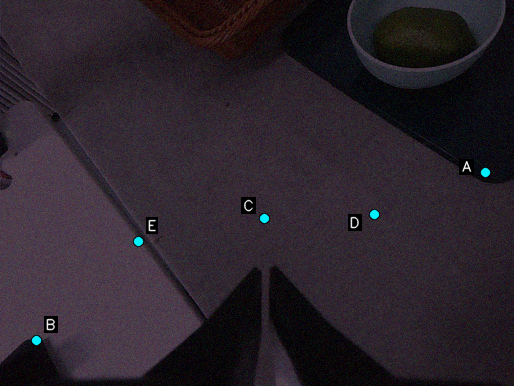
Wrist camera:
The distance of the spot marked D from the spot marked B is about 13.0 inches.
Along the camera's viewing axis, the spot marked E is 14.0 inches out.
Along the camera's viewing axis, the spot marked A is 11.4 inches out.
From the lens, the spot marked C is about 13.0 inches away.
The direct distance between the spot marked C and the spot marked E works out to 5.0 inches.
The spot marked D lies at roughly 12.1 inches from the camera.
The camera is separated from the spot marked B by 13.3 inches.
